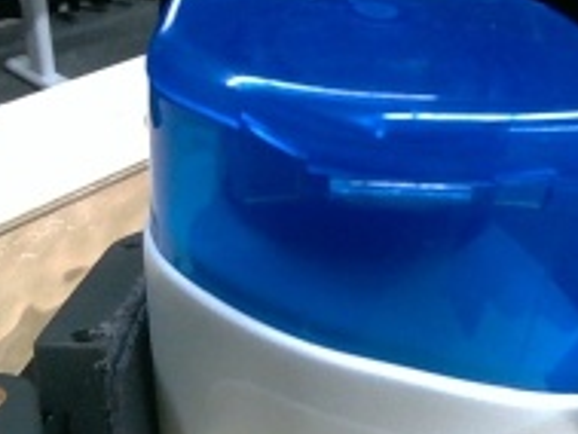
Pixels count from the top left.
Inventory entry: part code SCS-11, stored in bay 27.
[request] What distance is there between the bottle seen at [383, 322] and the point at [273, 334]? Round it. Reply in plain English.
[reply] It's about 1 cm.
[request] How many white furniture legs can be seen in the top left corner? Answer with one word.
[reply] One
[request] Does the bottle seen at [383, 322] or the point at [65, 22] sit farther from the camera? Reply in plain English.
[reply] The point at [65, 22] sits farther back.
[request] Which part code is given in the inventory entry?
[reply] The part code is SCS-11.
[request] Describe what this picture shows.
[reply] A close-up of a pale, shiny container with a see-through blue lid, with black gripper parts at the left and a light-coloured surface behind.
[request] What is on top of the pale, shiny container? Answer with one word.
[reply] Lid
